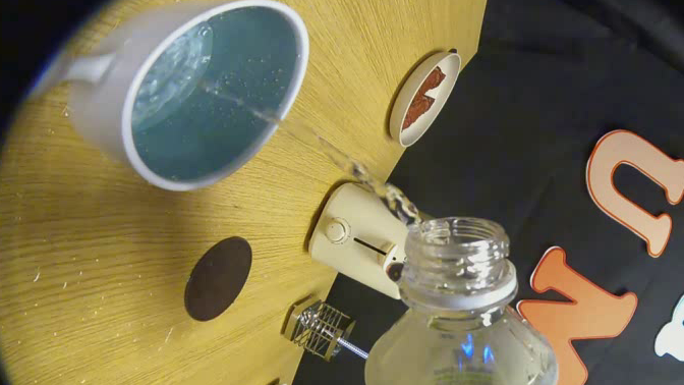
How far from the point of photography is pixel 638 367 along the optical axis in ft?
1.559

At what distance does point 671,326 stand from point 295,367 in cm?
100.3

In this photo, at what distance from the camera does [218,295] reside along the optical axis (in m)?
0.325

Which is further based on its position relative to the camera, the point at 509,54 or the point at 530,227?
the point at 509,54

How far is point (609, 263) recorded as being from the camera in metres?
0.574

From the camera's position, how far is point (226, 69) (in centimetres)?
15.4

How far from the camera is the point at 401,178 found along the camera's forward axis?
0.756 metres

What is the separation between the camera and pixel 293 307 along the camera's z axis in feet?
1.776

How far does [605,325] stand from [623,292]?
10.6 cm

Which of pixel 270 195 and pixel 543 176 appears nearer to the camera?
pixel 270 195

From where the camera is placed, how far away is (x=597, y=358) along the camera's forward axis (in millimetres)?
522

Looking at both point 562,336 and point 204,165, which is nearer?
point 204,165

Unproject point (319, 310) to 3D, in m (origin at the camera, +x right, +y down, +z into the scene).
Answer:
(-0.050, 0.233, 0.566)

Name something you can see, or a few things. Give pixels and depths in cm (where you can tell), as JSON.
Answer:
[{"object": "table", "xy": [102, 369]}, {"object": "bottle", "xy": [463, 369], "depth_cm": 7.1}, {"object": "cup", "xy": [112, 120]}]

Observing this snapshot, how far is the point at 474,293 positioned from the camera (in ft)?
0.236

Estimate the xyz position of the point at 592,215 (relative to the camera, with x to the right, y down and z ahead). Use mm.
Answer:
(569, 34, 614)

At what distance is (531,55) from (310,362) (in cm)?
107.9

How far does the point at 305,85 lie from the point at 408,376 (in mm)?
291
